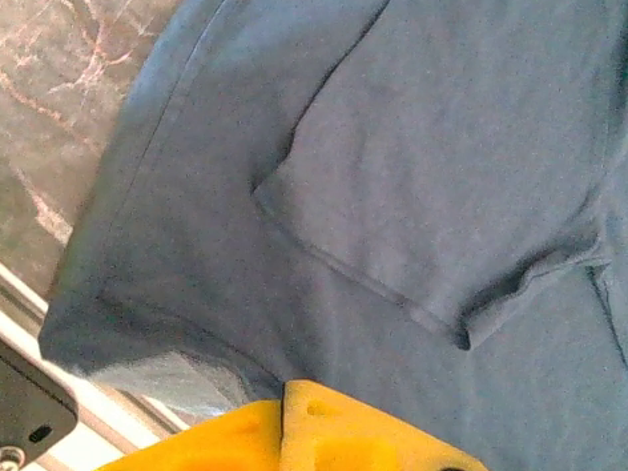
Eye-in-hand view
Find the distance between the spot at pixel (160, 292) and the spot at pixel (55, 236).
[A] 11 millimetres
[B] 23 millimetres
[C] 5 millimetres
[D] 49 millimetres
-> D
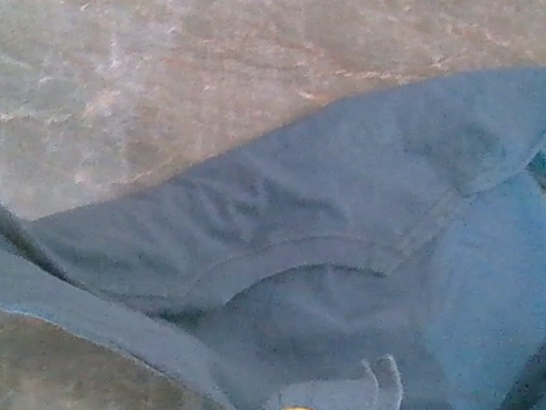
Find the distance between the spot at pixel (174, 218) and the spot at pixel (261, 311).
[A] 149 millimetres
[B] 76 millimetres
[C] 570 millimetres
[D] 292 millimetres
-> B
